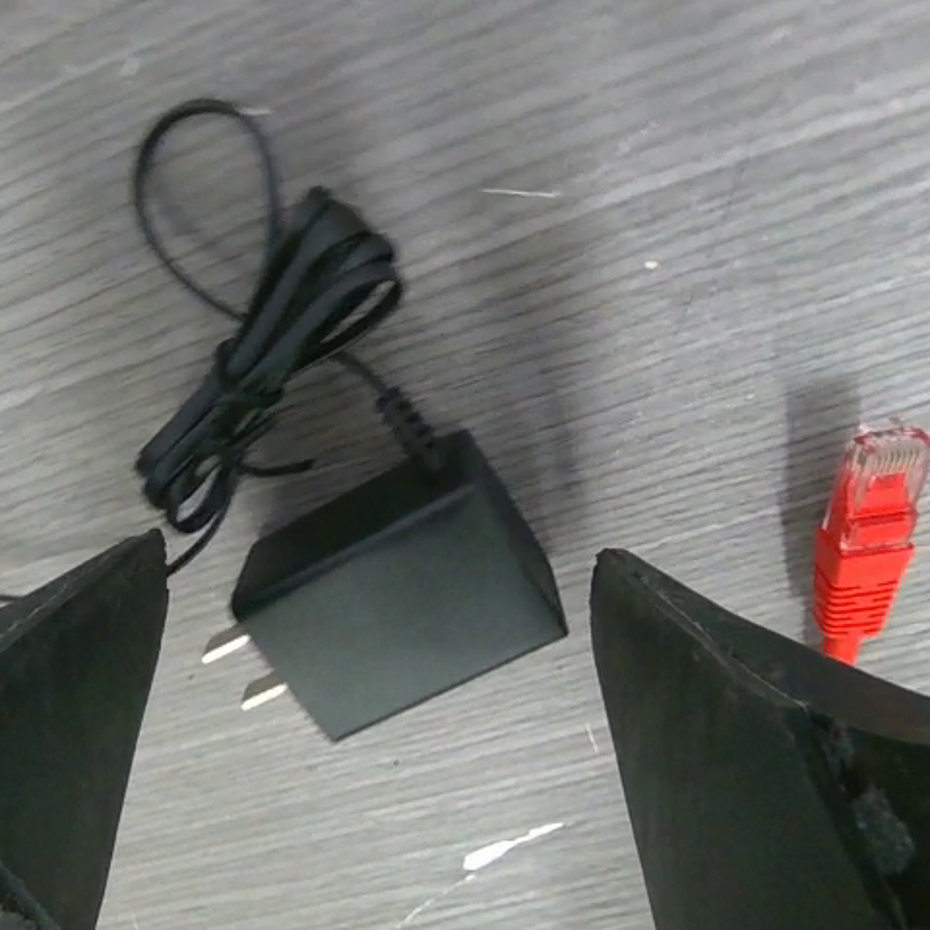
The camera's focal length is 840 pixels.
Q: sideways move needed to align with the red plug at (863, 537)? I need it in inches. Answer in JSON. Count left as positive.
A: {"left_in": -3.4}
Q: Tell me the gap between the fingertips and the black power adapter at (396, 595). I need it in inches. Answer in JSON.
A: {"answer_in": 0.4}
